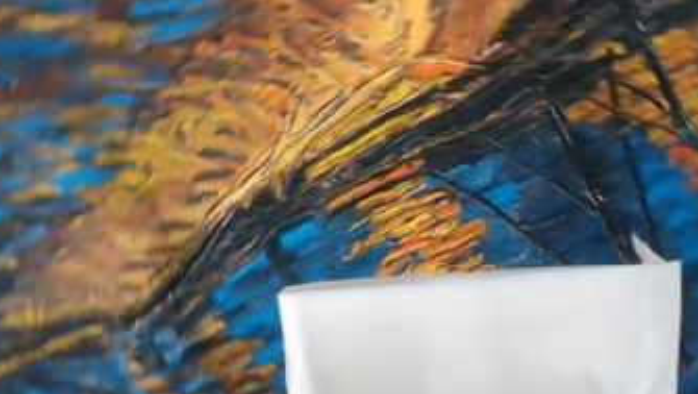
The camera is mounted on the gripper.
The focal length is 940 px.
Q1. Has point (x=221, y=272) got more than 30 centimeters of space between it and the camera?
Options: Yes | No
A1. Yes

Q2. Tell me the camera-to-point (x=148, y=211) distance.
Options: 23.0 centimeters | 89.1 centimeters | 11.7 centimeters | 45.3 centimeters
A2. 45.3 centimeters

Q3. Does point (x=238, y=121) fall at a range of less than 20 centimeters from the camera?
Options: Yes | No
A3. No

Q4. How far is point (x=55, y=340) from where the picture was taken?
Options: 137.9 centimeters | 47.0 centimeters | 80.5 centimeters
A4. 47.0 centimeters

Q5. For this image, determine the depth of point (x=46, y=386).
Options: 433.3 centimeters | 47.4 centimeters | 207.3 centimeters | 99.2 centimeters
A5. 47.4 centimeters

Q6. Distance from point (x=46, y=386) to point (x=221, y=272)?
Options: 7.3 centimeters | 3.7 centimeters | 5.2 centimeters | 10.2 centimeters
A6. 10.2 centimeters

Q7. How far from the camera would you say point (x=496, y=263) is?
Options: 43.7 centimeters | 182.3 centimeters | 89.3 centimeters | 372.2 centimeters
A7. 43.7 centimeters

